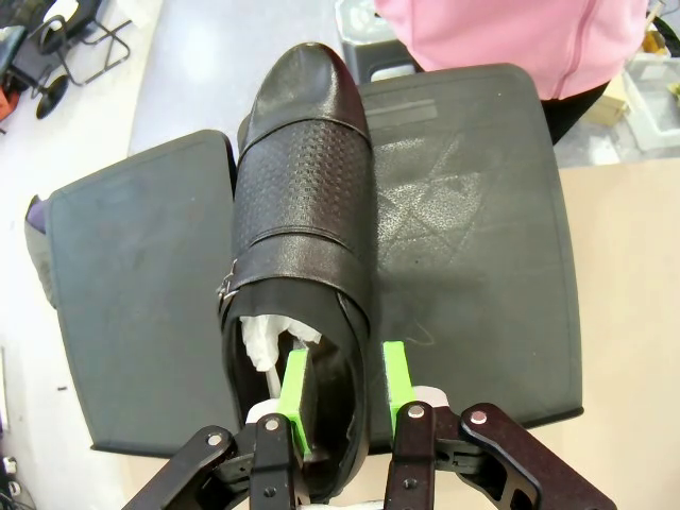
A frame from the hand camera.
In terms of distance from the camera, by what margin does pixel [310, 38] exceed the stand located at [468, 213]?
By about 52.9 inches.
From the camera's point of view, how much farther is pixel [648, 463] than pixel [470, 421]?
Estimated 6.0 inches.
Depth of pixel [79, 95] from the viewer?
Depth: 72.9 inches.
